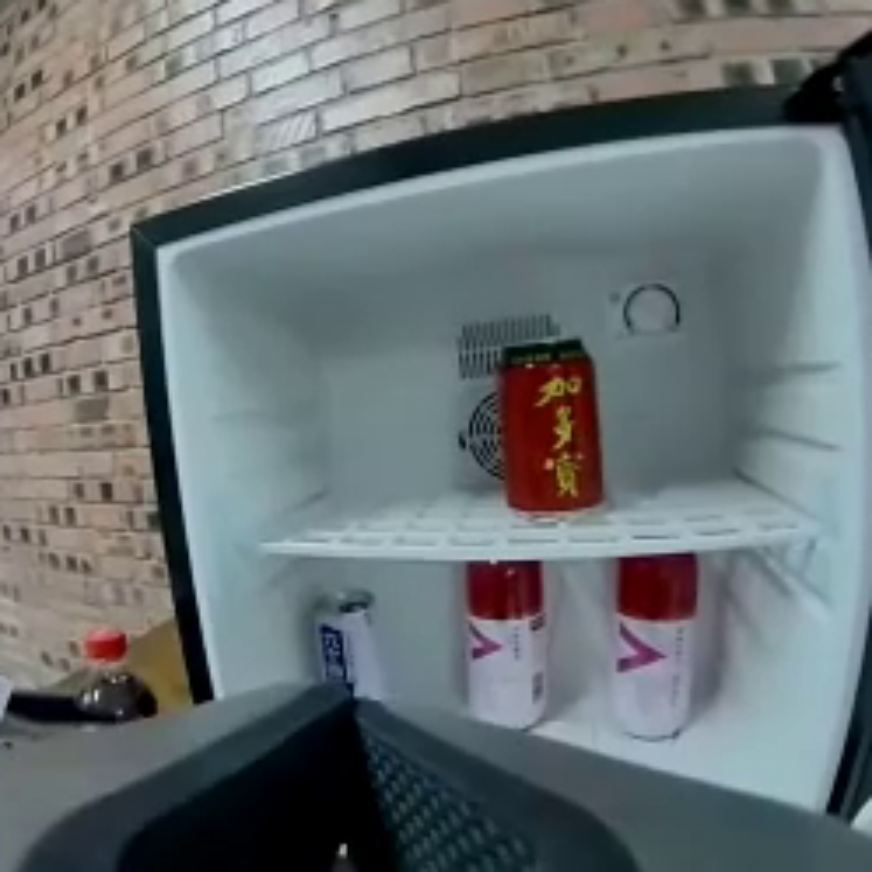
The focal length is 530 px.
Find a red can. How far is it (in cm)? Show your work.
Position in the image: (551, 425)
Edge pixels: (502, 431), (596, 425)
Span in pixels = √((596 - 502)² + (431 - 425)²) = 94 px
Physical span ≈ 6.0 cm
Depth = focal length · physical span / span in pixels = 530 · 6.0 / 94 = 33.8 cm
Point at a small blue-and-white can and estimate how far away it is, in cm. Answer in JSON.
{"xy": [351, 649], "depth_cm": 38.9}
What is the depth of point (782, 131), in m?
0.189
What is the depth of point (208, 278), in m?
0.342
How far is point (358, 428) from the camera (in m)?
0.494
